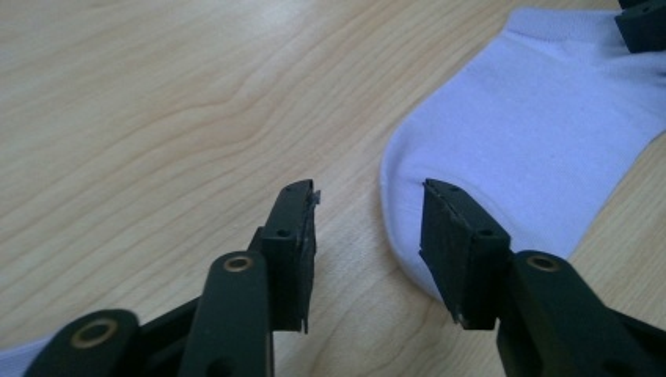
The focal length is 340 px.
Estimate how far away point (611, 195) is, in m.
0.139
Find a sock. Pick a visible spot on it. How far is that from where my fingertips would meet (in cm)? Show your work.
Where the fingertips would meet: at (362, 211), depth ≈ 11.4 cm
Sock: at (536, 128), depth ≈ 15.3 cm
Forward = object depth − fingertip depth = 15.3 − 11.4 = 3.9 cm
Right of the fingertips ≈ 8.2 cm
Down from the fingertips ≈ -3.5 cm
Straight-line distance = √(forward² + right² + down²) = √(3.9² + 8.2² + (-3.5)²) = 9.7 cm
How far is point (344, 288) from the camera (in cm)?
12.3
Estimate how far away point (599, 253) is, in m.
0.128
